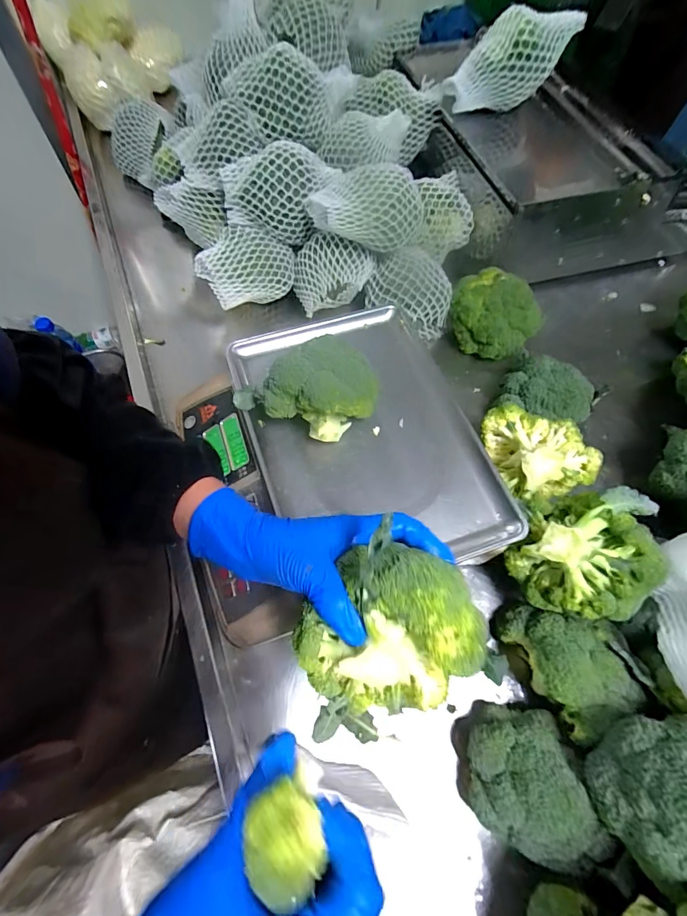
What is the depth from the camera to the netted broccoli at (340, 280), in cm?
60.0
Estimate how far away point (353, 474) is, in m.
0.431
